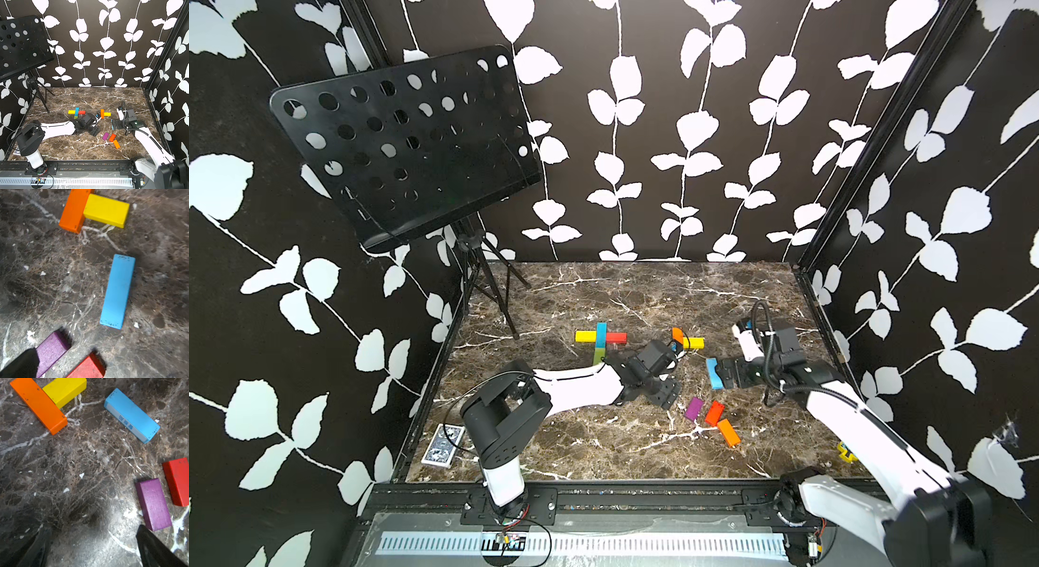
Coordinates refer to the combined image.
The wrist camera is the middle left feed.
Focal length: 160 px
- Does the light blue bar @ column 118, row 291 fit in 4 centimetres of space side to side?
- yes
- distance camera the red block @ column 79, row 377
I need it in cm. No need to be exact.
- 19 centimetres
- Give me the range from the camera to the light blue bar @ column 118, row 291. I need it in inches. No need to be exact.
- 8 inches
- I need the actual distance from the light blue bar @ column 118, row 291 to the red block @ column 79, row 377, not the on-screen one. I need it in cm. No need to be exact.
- 11 centimetres
